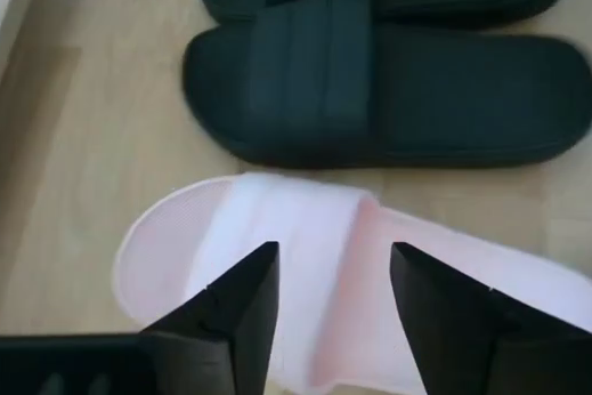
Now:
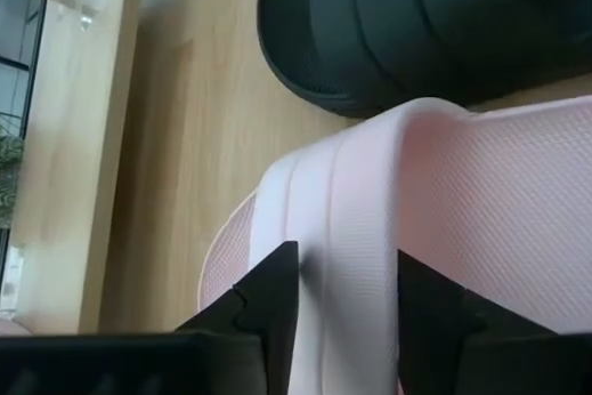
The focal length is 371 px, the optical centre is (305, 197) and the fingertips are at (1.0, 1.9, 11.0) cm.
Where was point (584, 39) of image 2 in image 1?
[390, 154]
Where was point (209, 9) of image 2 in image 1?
[106, 28]
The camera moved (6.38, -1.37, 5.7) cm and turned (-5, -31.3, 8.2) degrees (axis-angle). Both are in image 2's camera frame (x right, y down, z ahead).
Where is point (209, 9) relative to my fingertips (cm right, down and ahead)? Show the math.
Same point in image 1: (106, 28)
Lens distortion: small
Corrected for the turn = (106, 28) rotated by (5, 31.3, -8.2) degrees = (300, 27)
Disparity in x = 300 - 209 = 91 px
Pixels from centre = 300 - 305 = -5 px
Depth = (focal length × move right - pixels from centre × move ahead) / disparity = (371 × 6.38 - (-5) × 5.7) / 91 = (2366.98 - (-28.5)) / 91 = 2395.48 / 91 = 26.3 cm
Right of the camera = (x - centre x) × depth / focal length = (209 - 305) × 26.3 / 371 = -6.8 cm
Down from the camera = (y - centre y) × depth / focal length = (9 - 197) × 26.3 / 371 = -13.3 cm
Offset = (right, down, depth) - fingertips = (-6.8, -13.3, 26.3) - (1.0, 1.9, 11.0) = (-7.8, -15.2, 15.3) cm
Between the fingers? no
